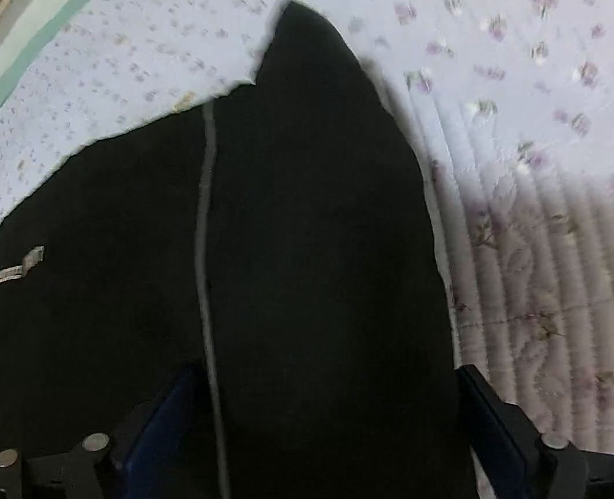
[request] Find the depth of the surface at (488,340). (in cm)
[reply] 12.1 cm
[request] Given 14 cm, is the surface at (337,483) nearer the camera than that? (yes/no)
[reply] yes
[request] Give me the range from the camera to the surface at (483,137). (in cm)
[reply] 14.4 cm
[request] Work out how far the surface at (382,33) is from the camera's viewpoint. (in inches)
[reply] 7.5 in
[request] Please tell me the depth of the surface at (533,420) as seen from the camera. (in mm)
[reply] 105 mm
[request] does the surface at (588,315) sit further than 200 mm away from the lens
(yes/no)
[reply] no
